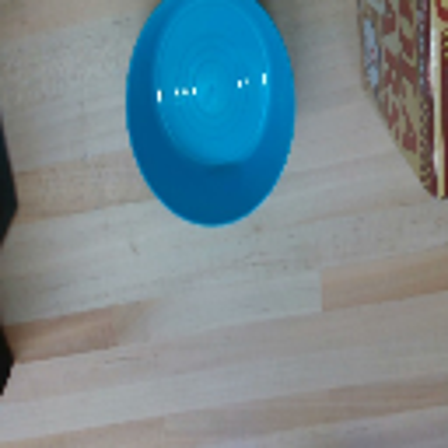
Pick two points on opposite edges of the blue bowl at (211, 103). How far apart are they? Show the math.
Real size ≈ 13.4 cm
Opposite edges: (127, 113), (292, 113)
Size in the image = 292 − 127 = 165 px
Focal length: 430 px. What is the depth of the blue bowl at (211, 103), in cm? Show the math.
Distance = focal length × real size / size in the image = 430 × 13.4 / 165 = 34.9 cm
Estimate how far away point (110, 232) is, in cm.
40.4
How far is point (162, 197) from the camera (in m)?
0.353
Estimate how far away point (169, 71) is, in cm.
36.8
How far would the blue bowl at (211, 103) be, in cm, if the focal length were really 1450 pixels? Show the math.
Distance = focal length × real size / size in the image = 1450 × 13.4 / 165 = 117.8 cm
